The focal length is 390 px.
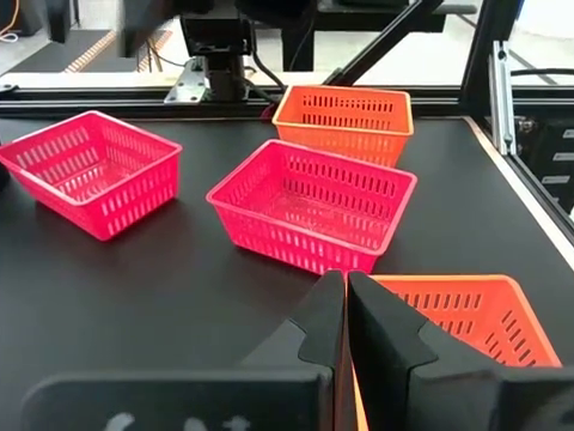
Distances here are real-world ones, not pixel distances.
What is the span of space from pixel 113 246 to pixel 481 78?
51.2cm

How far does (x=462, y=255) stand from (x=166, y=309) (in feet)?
0.861

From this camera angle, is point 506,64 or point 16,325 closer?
point 16,325

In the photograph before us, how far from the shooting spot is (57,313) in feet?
1.023

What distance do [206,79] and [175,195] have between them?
0.728 feet

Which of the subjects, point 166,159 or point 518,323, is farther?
point 166,159

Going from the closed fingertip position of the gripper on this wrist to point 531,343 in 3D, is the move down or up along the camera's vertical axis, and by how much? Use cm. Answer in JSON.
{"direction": "down", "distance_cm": 5.3}

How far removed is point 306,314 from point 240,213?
246 millimetres

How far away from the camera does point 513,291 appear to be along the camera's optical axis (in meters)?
0.240

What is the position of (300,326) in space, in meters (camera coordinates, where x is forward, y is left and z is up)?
(0.071, -0.003, -0.020)

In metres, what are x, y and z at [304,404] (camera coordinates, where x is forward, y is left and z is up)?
(0.035, -0.002, -0.017)

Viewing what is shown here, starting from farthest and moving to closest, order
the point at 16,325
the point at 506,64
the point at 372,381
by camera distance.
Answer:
the point at 506,64 → the point at 16,325 → the point at 372,381

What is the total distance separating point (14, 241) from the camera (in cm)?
37.7

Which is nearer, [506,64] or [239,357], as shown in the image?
[239,357]

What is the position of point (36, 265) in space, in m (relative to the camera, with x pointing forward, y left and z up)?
(0.352, 0.220, -0.044)

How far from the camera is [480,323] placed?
0.262m

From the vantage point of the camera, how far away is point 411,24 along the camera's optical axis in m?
0.497

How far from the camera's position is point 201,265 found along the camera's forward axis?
349 millimetres

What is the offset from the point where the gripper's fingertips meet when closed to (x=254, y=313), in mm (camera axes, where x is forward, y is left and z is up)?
(199, 42, -57)

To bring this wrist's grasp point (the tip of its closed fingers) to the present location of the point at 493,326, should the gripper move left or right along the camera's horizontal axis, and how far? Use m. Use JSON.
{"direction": "right", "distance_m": 0.123}

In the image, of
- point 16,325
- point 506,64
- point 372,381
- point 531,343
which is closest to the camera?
point 372,381

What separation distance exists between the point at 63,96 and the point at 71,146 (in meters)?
0.218

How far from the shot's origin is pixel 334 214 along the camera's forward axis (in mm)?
390

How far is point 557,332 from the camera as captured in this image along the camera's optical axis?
0.934 ft

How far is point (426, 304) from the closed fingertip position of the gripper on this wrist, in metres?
0.170

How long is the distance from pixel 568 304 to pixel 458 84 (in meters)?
0.402

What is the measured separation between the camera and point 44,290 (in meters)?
0.330
